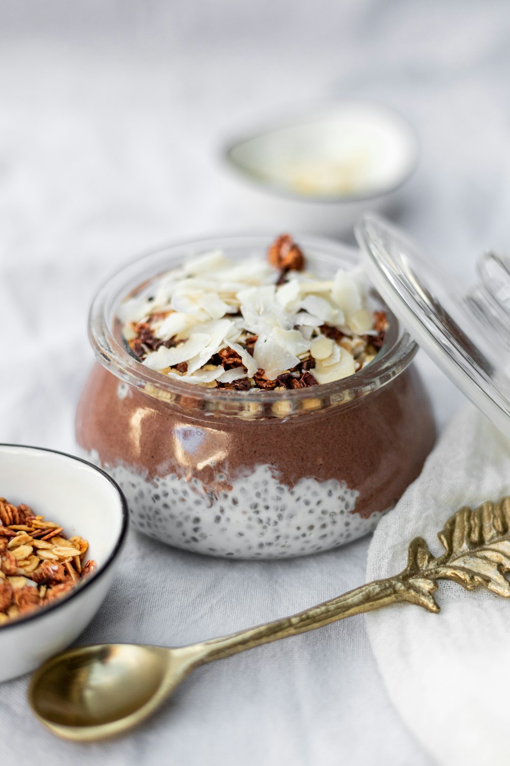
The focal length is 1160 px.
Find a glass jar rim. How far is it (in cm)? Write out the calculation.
Position in the image: (229, 398)
Edge pixels: (88, 317), (410, 361)
Size in the image = sqrt((410 - 88)^2 + (361 - 317)^2) = 325 px
Real size: about 7.9 cm
Depth = focal length * real size / size in the image = 1160 * 7.9 / 325 = 28.2 cm
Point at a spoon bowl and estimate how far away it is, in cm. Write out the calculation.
Position in the image: (105, 688)
Edge pixels: (31, 706), (192, 663)
Size in the image = sqrt((192 - 31)^2 + (706 - 663)^2) = 167 px
Real size: about 3.6 cm
Depth = focal length * real size / size in the image = 1160 * 3.6 / 167 = 25.0 cm
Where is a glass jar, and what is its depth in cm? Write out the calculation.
Position in the image: (253, 436)
Edge pixels: (79, 405), (421, 463)
Size in the image = sqrt((421 - 79)^2 + (463 - 405)^2) = 347 px
Real size: about 8.4 cm
Depth = focal length * real size / size in the image = 1160 * 8.4 / 347 = 28.1 cm
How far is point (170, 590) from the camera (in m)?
0.28
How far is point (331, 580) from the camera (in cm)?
28.6
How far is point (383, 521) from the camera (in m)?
0.28
